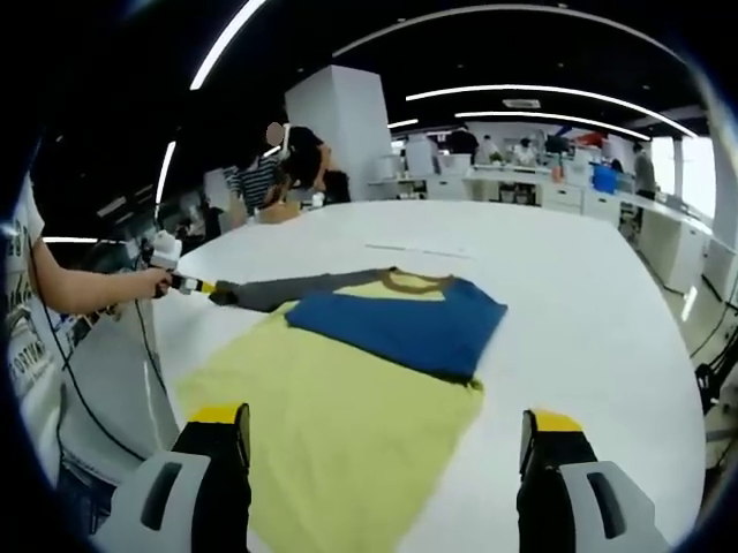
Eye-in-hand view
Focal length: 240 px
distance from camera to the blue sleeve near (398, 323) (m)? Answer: 0.323 m or so.
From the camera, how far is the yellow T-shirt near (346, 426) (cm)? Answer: About 20.7 cm from the camera.
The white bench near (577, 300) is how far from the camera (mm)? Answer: Looks like 290 mm.
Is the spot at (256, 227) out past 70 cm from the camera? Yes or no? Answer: Yes
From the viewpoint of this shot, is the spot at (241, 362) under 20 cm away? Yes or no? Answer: No
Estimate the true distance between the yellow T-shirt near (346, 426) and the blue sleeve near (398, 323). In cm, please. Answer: 15.6 cm or so.
